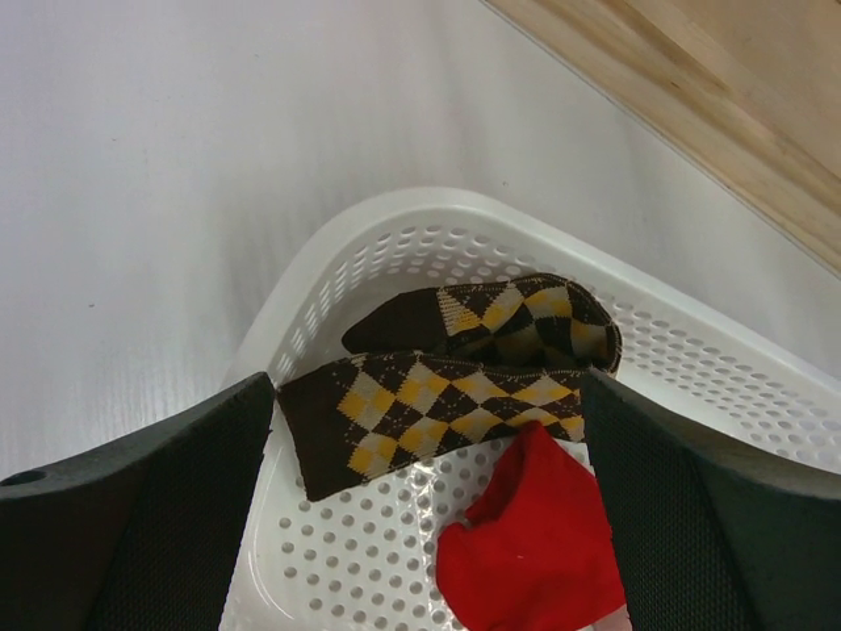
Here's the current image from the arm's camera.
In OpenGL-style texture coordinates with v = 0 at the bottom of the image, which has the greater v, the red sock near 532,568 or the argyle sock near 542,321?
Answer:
the argyle sock
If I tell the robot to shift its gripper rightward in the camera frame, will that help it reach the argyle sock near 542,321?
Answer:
yes
